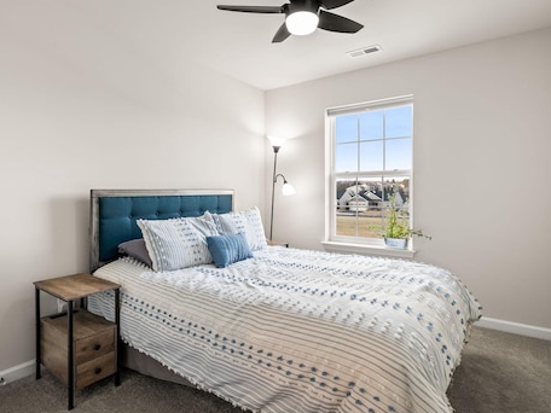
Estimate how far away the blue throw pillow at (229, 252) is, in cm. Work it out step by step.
Edges: (209, 254), (248, 242)
True size ≈ 32.1 cm
Size in pixels = √((248 − 209)² + (254 − 242)²) = 41 px
Focal length ≈ 340 px
Depth = focal length × true size ÷ size in pixels = 340 × 32.1 ÷ 41 = 266.2 cm
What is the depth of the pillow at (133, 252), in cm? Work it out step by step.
Edges: (117, 245), (151, 261)
True size ≈ 28.4 cm
Size in pixels = √((151 − 117)² + (261 − 245)²) = 38 px
Depth = focal length × true size ÷ size in pixels = 340 × 28.4 ÷ 38 = 254.1 cm
